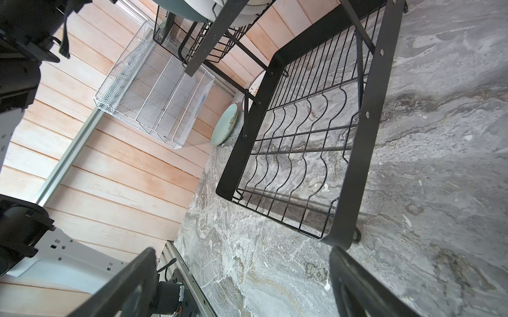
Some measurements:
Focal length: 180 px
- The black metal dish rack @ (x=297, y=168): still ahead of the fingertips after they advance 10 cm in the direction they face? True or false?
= true
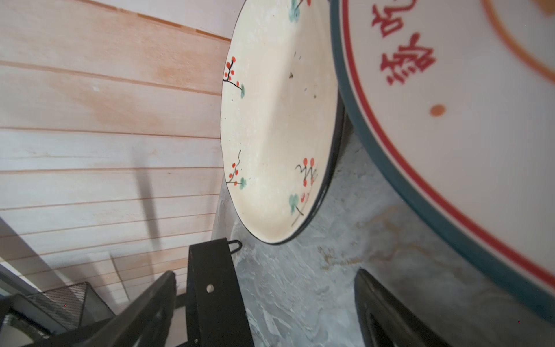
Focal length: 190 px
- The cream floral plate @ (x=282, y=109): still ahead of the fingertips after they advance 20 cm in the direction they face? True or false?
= false
